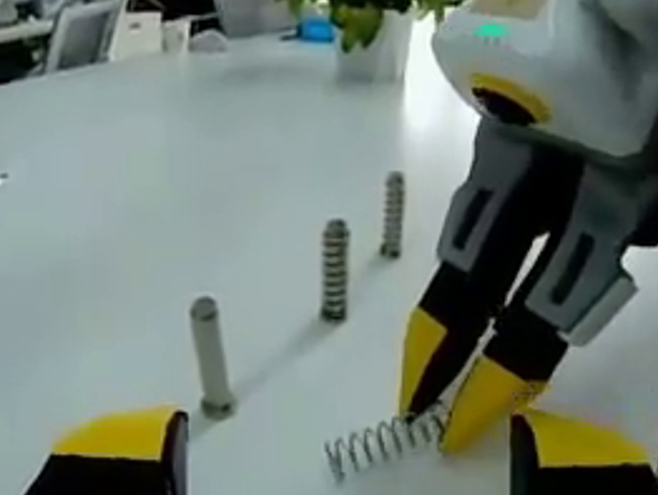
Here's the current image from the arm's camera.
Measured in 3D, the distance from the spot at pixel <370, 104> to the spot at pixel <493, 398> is 63.0 centimeters.
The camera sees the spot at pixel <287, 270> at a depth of 34.8 centimeters.
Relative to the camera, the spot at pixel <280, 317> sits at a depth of 30.0 centimeters.
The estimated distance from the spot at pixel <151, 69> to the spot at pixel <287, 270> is 90.9 centimeters.
